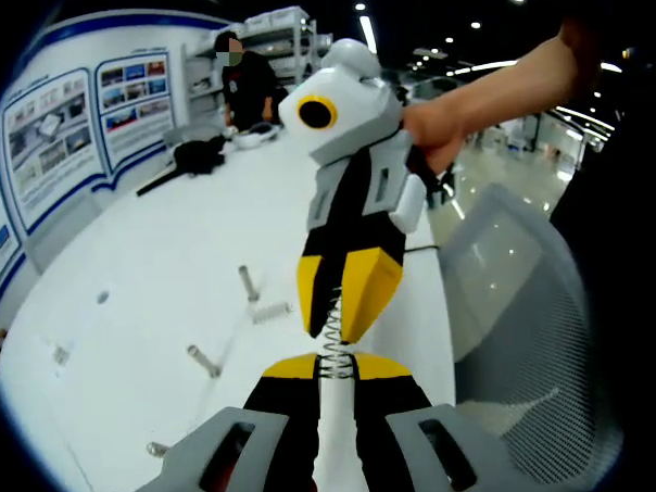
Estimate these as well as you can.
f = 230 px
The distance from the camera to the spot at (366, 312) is 4.3 in.
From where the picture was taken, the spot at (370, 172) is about 6.1 in away.
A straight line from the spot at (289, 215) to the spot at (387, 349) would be 13.3 in long.
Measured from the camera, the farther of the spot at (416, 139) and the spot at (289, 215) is the spot at (289, 215).
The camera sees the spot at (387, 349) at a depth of 9.5 in.
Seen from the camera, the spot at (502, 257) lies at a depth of 10.0 in.
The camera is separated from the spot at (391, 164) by 5.1 in.
